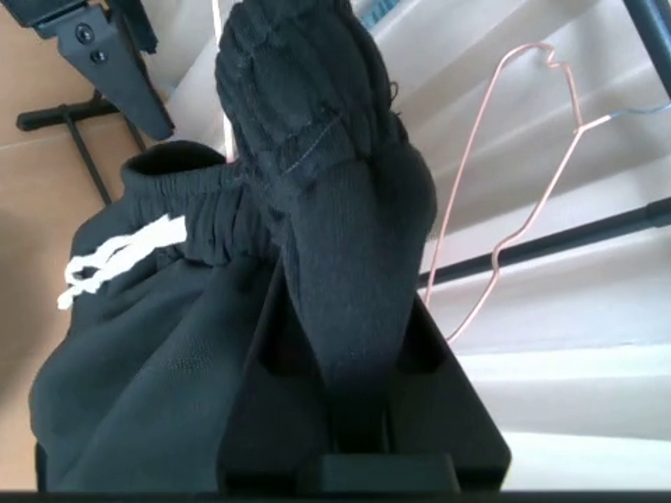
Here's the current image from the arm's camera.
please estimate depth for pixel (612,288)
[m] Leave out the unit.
0.672
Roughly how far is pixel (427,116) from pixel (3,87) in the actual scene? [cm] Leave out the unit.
110.4
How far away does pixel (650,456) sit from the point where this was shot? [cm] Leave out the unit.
69.9
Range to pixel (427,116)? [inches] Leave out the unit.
30.3
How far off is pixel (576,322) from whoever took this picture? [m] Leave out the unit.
0.727
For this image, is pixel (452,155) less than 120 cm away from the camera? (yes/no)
yes
